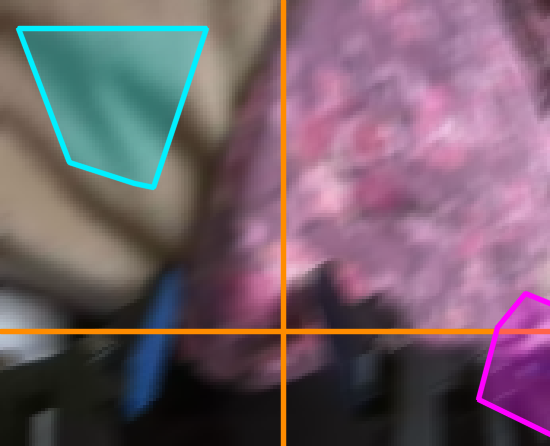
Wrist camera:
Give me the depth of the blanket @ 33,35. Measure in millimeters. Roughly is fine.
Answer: 77
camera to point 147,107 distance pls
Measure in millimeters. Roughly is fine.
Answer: 100
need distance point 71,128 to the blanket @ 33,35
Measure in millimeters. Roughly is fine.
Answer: 34
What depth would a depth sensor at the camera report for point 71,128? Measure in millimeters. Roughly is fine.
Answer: 91
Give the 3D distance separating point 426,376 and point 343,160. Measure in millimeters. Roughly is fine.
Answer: 87
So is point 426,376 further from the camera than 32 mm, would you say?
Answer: yep
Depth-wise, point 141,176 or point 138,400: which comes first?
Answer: point 138,400
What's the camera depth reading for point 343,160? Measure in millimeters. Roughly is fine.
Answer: 131
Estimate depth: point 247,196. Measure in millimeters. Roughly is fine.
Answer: 110
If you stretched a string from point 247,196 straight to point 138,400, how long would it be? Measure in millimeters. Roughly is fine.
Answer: 68
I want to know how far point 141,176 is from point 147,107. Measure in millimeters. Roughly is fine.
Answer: 22
